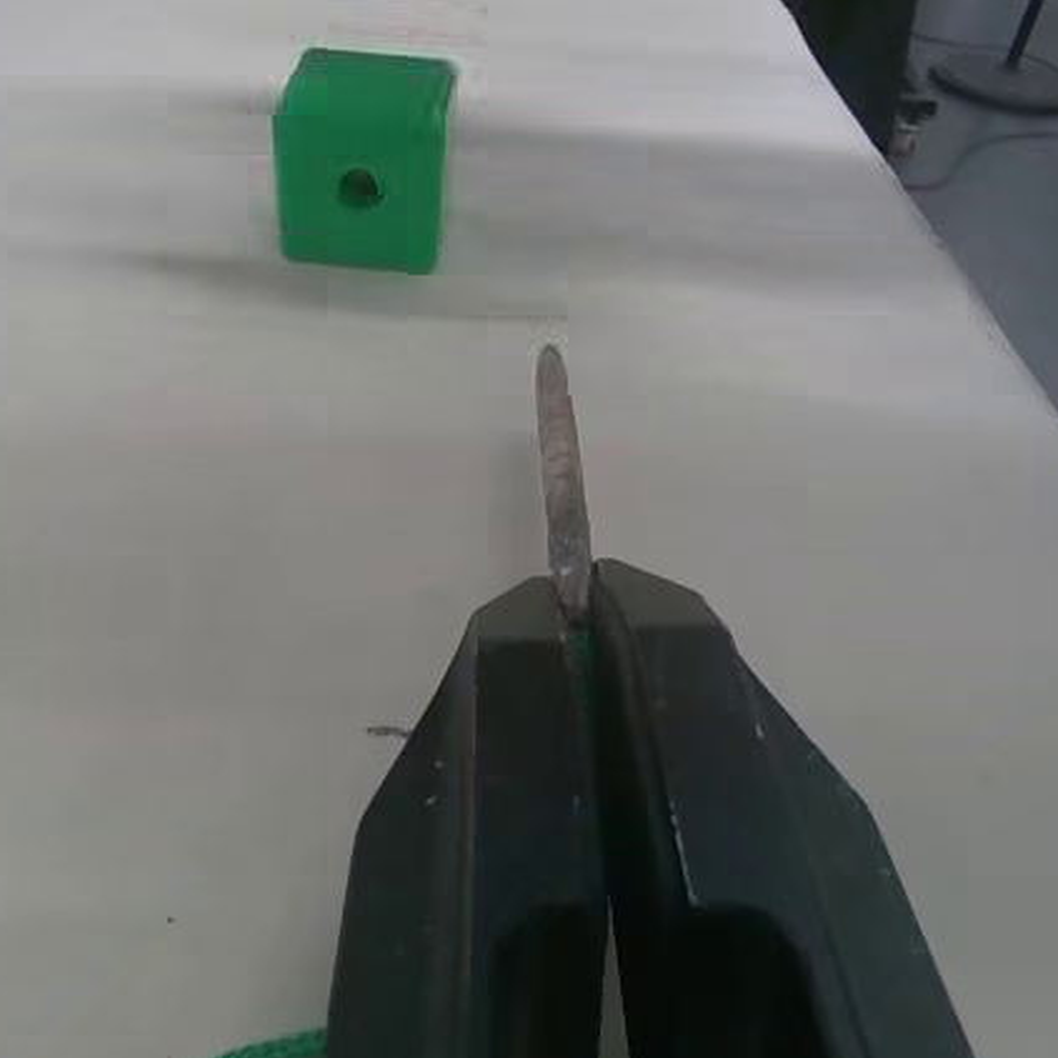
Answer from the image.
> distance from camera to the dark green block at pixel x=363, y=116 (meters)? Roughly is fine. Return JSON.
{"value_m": 0.16}
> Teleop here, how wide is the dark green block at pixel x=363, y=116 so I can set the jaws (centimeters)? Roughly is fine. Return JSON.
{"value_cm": 3}
